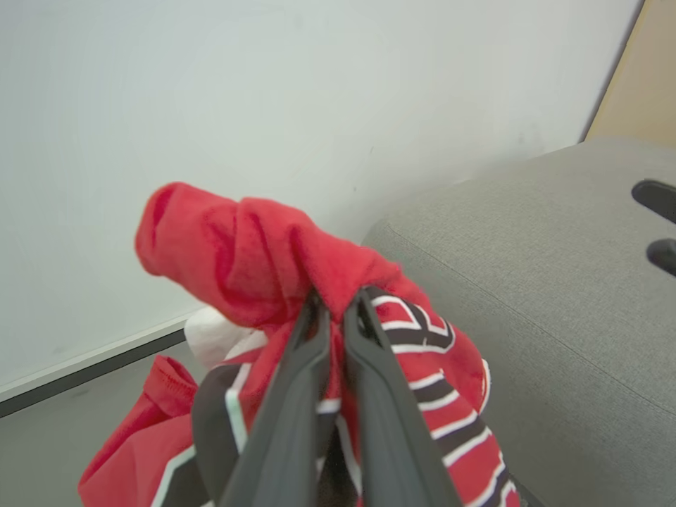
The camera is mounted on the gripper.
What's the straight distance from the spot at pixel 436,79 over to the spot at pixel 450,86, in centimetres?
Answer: 6.0 centimetres
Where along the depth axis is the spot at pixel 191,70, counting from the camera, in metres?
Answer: 0.530 metres
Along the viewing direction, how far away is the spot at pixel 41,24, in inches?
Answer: 15.9 inches
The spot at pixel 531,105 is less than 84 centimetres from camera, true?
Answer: nope
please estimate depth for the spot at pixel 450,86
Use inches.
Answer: 34.9 inches
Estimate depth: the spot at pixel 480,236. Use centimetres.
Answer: 54.5 centimetres
